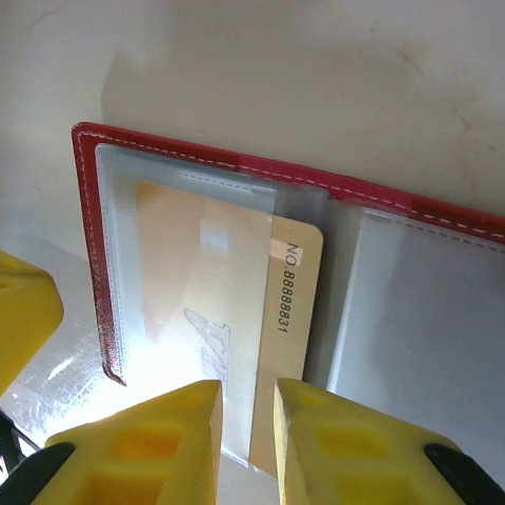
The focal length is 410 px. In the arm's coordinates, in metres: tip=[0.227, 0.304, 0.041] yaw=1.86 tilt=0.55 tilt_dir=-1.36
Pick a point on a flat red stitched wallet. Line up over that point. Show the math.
Flat red stitched wallet: pixel (161, 147)
Where the gripper would land: (289, 352)
Offset right in the picture ≈ -0.044 m
Offset up in the picture ≈ 0.049 m
Picture right, in the arm's axes = (cos(yaw), sin(yaw)) = (cos(1.86), sin(1.86)) = (-0.285, 0.958)
Picture up, in the arm's axes = (-sin(yaw), cos(yaw)) = (-0.958, -0.285)
Move = offset right · picture right + offset up · picture up = -0.044 · (-0.285, 0.958) + 0.049 · (-0.958, -0.285) = (-0.034, -0.056) m
New position = tip + move = (0.227, 0.304) + (-0.034, -0.056) = (0.193, 0.248) m
Length of the move = √((-0.034)² + (-0.056)²) = 0.066 m
Lined up to begin with (within 0.02 m)? 0.066 ≥ 0.02, so no
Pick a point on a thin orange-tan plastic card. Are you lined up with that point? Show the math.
Thin orange-tan plastic card: pixel (215, 295)
Where the gripper would land: (289, 352)
Offset right in the picture ≈ -0.023 m
Offset up in the picture ≈ 0.010 m
Picture right, in the arm's axes = (cos(yaw), sin(yaw)) = (cos(1.86), sin(1.86)) = (-0.285, 0.958)
Picture up, in the arm's axes = (-sin(yaw), cos(yaw)) = (-0.958, -0.285)
Move = offset right · picture right + offset up · picture up = -0.023 · (-0.285, 0.958) + 0.010 · (-0.958, -0.285) = (-0.003, -0.025) m
New position = tip + move = (0.227, 0.304) + (-0.003, -0.025) = (0.224, 0.279) m
Length of the move = √((-0.003)² + (-0.025)²) = 0.025 m
Lined up (within 0.02 m)? 0.025 ≥ 0.02, so no
